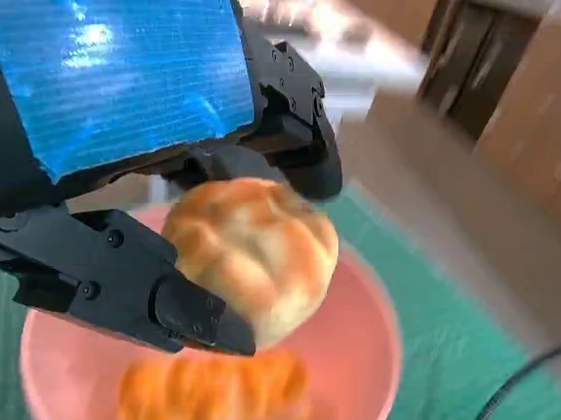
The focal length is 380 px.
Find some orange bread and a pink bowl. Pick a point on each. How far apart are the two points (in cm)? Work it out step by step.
Orange bread: at (211, 410), depth ≈ 19.0 cm
Pink bowl: at (372, 362), depth ≈ 21.0 cm
Gap in the image plane ≈ 8.8 cm
Depth gap = 21.0 − 19.0 = 2.0 cm
Total distance = √(gap in the image plane² + depth gap²) = √(8.8² + 2.0²) = 9.0 cm
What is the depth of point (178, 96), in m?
0.067
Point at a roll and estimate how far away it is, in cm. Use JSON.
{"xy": [256, 255], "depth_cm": 13.5}
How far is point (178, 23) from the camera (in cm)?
6.6
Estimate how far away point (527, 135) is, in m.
2.018
